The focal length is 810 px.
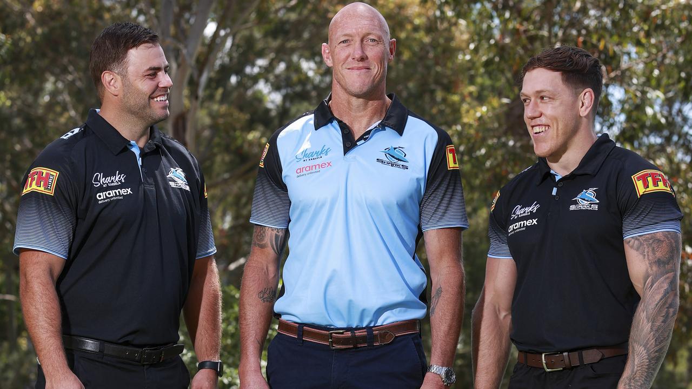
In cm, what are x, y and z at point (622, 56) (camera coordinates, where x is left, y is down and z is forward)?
(-373, -186, 1095)

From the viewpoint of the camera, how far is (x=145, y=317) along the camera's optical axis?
166 inches

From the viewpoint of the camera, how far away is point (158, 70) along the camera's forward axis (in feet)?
14.9

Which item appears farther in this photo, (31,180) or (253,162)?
(253,162)

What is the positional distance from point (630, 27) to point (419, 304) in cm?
762

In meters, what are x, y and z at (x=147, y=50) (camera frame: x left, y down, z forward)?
(1.11, -0.80, 4.52)

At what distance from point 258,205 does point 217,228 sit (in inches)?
650

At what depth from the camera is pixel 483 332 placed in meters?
4.39

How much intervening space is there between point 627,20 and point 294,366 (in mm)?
7982

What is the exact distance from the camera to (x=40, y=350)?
12.8 feet

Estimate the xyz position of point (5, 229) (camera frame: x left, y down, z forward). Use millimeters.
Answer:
(8727, 908, 20828)

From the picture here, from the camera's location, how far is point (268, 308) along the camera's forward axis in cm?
435

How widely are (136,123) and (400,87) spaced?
14.0 meters

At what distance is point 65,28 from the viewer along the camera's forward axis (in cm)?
1700

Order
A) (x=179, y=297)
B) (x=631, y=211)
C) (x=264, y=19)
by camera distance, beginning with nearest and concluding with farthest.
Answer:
(x=631, y=211)
(x=179, y=297)
(x=264, y=19)

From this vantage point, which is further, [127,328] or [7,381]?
[7,381]

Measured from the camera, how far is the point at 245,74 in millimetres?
19922

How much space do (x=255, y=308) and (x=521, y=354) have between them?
1.39 meters

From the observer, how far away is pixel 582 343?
3.78 metres

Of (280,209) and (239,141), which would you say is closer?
(280,209)

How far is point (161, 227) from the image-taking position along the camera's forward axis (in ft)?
14.2

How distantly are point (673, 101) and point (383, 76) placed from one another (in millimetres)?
12240

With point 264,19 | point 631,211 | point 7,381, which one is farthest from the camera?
point 7,381
